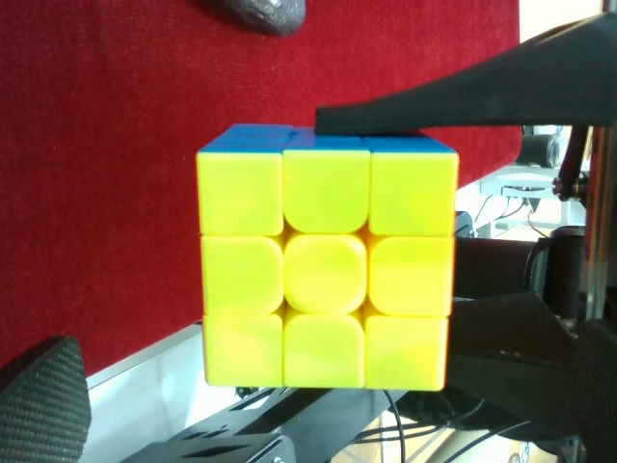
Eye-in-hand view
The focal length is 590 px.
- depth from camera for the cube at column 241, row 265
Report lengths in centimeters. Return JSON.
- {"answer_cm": 11.2}
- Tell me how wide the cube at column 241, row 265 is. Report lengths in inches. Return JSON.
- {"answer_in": 0.6}
